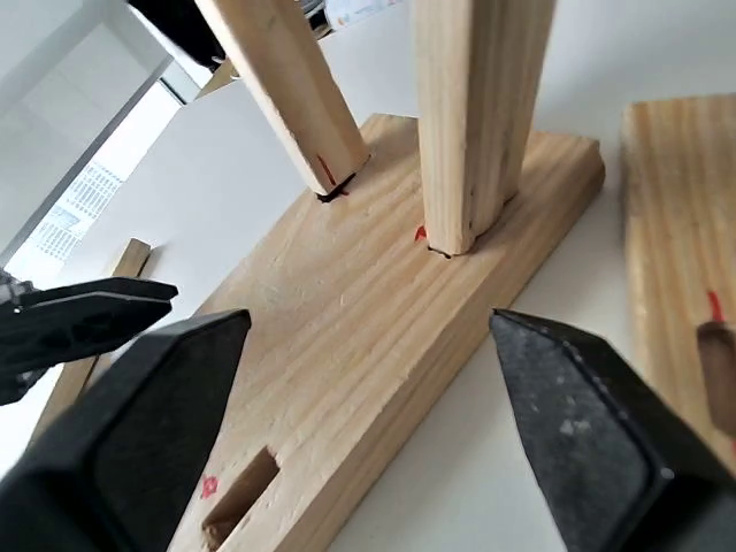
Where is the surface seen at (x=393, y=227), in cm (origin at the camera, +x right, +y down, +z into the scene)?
(1.3, -3.3, 16.6)

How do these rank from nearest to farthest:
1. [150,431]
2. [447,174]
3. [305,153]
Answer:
1. [150,431]
2. [447,174]
3. [305,153]

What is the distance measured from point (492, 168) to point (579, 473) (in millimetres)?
94

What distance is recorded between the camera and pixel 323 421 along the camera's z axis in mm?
130

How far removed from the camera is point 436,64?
93 mm

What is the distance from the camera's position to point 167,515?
0.07 meters

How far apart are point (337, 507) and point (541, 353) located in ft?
0.32

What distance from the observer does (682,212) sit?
11.3cm

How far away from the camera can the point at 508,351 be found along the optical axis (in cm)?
8.7

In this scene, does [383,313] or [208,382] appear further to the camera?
[383,313]

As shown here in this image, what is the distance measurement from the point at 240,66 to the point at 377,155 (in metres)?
0.08

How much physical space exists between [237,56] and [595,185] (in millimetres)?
165

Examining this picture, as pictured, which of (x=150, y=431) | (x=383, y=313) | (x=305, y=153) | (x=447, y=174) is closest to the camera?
(x=150, y=431)

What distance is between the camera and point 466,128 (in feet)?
0.33

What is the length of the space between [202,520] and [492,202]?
0.16 m

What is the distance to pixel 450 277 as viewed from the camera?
13.5cm

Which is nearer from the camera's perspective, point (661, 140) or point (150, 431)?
point (150, 431)

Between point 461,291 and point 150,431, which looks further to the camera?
point 461,291

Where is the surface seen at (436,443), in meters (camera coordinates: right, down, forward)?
(0.027, 0.057, 0.134)

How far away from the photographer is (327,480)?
0.388 ft

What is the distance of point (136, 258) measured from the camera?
0.35 metres

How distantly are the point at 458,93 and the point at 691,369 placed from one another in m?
0.10

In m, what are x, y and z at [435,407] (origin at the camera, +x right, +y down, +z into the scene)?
(0.027, 0.045, 0.141)
